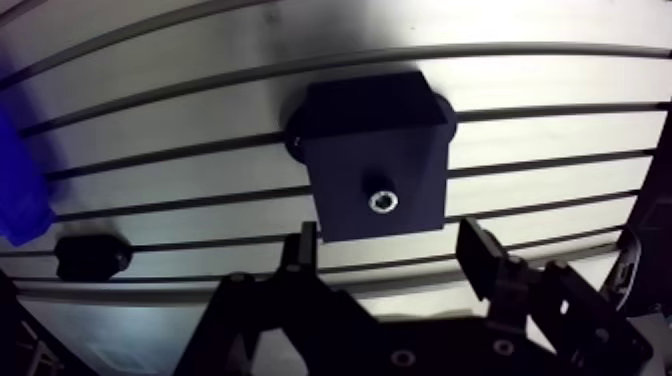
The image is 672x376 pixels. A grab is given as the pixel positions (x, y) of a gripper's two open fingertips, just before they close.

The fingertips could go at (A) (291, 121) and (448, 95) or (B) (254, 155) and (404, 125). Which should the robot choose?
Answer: A

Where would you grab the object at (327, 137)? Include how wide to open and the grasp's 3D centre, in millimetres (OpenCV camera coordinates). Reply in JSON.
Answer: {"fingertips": [[301, 174], [451, 157]], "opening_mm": 90, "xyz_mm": [32, -15, 222]}

